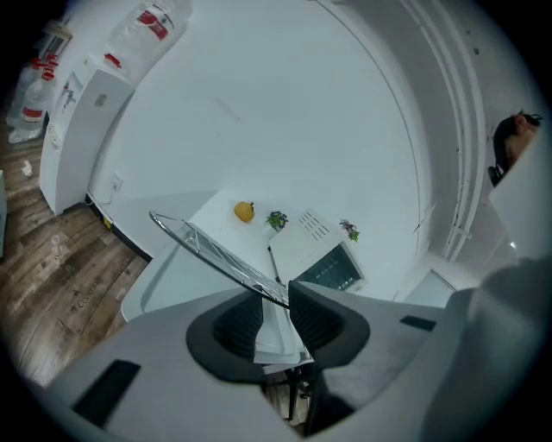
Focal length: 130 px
[request] Less than 24 centimeters from the camera: is that where the spot at (198, 213) is? (yes/no)
[reply] no
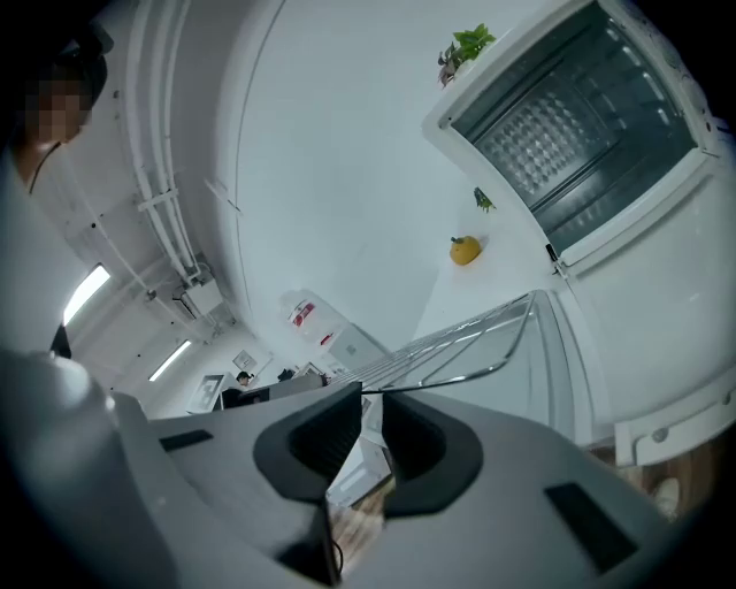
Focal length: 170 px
[request] Less than 100 centimeters from the camera: is that where the spot at (324, 226) is? (yes/no)
[reply] yes
